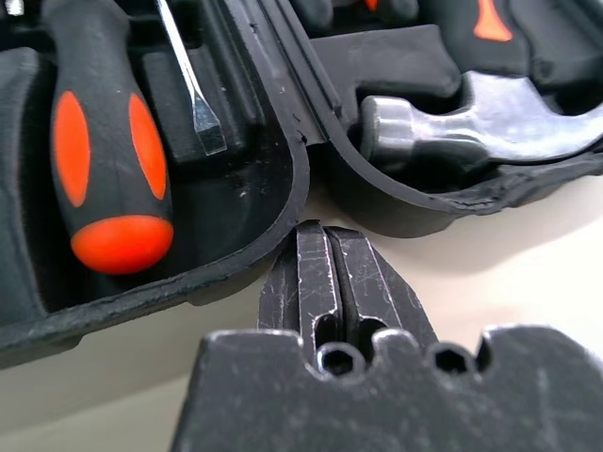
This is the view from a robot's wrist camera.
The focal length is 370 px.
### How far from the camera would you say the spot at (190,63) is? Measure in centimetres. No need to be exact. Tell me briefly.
In camera coordinates, the spot at (190,63) has a depth of 12 cm.

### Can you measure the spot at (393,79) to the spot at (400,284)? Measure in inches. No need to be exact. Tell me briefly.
The estimated distance from the spot at (400,284) to the spot at (393,79) is 3 in.

